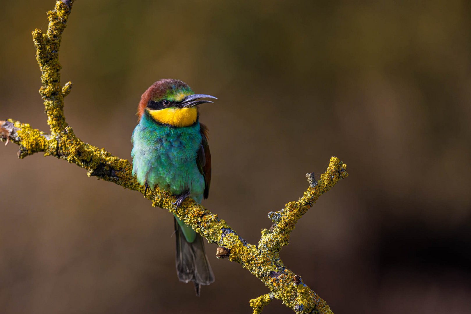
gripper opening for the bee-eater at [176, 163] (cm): 8
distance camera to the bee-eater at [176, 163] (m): 0.63
